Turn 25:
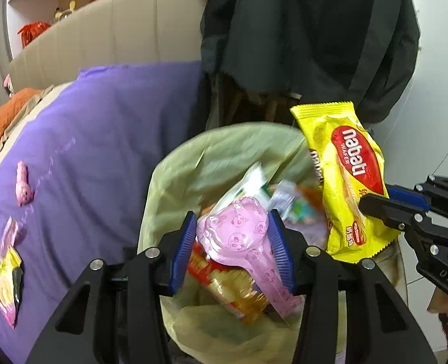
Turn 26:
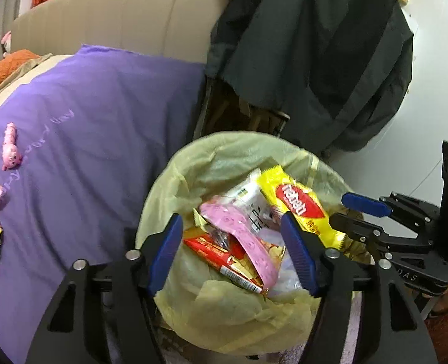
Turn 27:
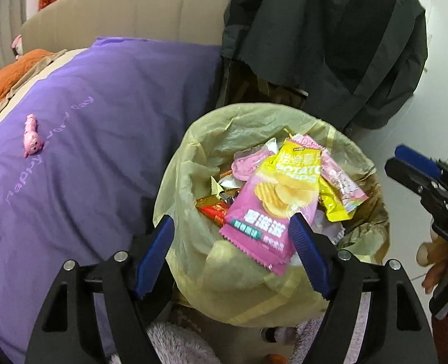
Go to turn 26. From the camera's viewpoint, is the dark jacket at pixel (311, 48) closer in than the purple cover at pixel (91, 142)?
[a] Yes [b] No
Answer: b
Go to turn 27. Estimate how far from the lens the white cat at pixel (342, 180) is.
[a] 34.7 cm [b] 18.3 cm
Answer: b
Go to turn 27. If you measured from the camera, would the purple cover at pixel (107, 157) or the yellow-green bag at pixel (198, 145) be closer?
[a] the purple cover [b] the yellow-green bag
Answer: b
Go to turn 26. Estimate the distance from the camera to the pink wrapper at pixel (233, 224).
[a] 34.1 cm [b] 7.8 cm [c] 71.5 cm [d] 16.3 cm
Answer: d
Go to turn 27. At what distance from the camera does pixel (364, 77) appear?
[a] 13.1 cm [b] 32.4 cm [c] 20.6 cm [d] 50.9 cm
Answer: b
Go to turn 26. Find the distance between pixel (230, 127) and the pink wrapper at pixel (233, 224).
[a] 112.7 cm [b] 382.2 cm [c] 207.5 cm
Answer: a
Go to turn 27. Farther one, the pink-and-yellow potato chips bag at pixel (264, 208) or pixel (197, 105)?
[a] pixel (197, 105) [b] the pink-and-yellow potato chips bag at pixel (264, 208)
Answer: a
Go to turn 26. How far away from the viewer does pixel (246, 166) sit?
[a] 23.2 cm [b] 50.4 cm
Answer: a
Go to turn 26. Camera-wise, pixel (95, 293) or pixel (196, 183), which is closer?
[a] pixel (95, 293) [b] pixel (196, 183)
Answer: a
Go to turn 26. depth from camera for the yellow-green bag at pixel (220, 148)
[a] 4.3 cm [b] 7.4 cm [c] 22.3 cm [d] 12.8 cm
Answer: c
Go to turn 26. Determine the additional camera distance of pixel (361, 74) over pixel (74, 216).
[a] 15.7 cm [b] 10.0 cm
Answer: a
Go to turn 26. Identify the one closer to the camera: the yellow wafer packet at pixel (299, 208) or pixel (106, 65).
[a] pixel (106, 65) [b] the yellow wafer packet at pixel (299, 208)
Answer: b
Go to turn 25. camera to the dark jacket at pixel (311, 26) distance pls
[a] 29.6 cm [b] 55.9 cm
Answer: a
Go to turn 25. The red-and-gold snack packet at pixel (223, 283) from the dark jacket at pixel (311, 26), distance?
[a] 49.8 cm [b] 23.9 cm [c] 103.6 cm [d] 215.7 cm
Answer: a
